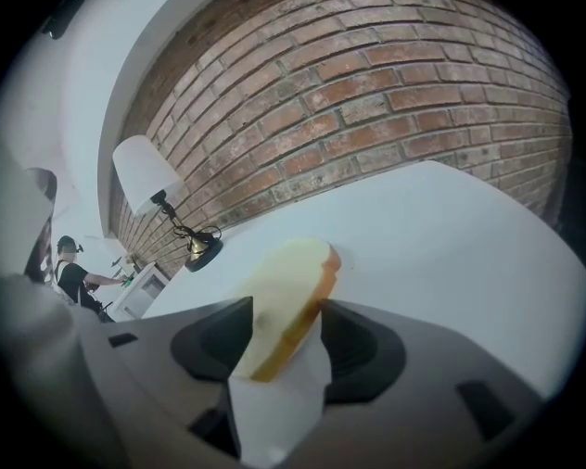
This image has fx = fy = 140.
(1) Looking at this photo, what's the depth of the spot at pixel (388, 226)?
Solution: approx. 174mm
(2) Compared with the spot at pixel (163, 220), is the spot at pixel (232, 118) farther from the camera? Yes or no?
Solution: no
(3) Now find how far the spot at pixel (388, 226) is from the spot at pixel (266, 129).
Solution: approx. 339mm
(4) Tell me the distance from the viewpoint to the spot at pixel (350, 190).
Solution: approx. 307mm
